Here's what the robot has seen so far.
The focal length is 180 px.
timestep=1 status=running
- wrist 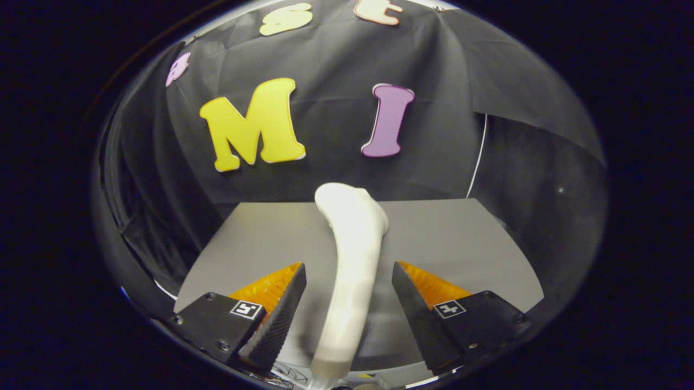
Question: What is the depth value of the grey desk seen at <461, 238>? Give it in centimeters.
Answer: 20.2 cm

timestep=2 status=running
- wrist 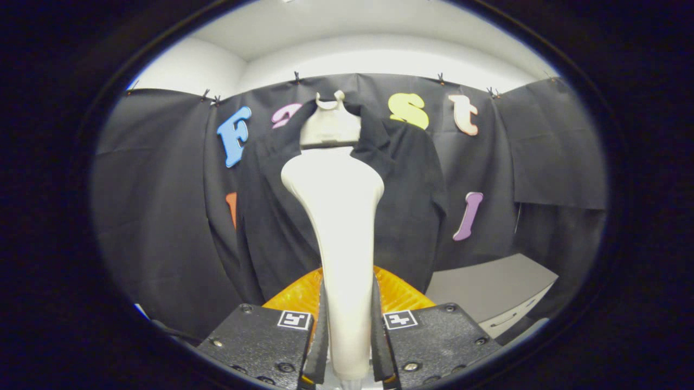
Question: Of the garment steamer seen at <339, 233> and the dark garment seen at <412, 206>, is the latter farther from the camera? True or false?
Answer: true

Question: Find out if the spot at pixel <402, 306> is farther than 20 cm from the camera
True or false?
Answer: false

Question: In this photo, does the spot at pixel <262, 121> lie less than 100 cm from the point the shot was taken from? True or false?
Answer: true

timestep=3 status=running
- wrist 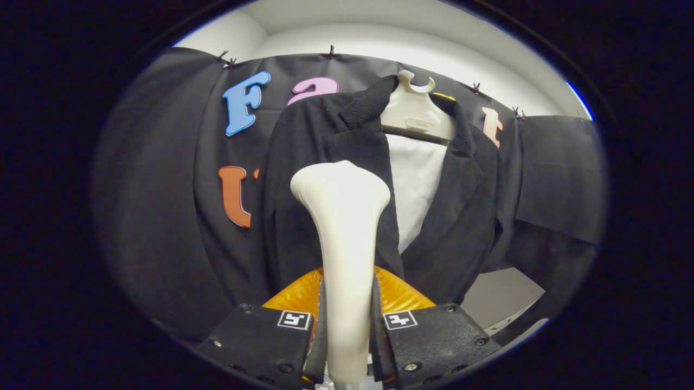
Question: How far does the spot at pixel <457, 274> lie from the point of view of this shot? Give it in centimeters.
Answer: 21.2 cm

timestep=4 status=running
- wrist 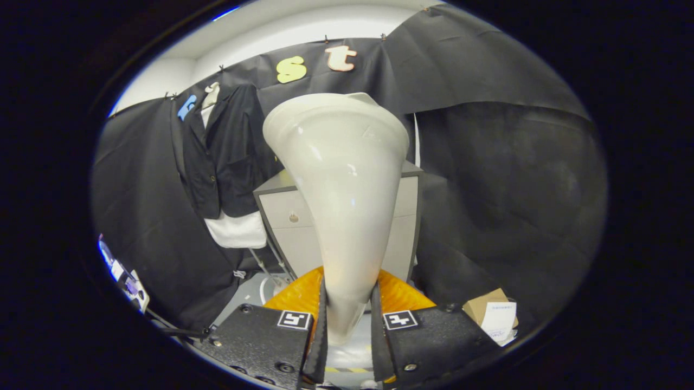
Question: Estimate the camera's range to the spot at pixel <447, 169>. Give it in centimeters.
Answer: 79.9 cm

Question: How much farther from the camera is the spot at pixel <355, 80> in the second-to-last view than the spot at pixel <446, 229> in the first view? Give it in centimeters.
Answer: 38.1 cm

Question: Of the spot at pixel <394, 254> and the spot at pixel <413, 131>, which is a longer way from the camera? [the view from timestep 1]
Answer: the spot at pixel <413, 131>

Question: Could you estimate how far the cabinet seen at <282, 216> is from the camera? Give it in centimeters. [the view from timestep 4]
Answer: 53.3 cm

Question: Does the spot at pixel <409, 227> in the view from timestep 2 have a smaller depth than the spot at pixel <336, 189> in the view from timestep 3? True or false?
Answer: false

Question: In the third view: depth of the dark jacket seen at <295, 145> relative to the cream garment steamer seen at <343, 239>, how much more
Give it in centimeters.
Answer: 8.1 cm

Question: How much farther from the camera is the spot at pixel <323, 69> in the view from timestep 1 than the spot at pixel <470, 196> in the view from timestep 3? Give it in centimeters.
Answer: 19.0 cm

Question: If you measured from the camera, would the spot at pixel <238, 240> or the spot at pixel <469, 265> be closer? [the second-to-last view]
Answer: the spot at pixel <469, 265>

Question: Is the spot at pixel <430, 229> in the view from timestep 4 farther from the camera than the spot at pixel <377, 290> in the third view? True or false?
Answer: true

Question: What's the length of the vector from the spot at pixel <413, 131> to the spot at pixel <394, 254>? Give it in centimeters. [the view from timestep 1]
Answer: 52.7 cm

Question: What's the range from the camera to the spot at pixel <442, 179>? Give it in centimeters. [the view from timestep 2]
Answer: 30.3 cm

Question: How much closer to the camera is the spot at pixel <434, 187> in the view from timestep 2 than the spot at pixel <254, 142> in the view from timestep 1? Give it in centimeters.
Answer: 19.8 cm

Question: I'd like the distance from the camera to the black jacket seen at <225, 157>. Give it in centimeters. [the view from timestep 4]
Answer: 52.1 cm

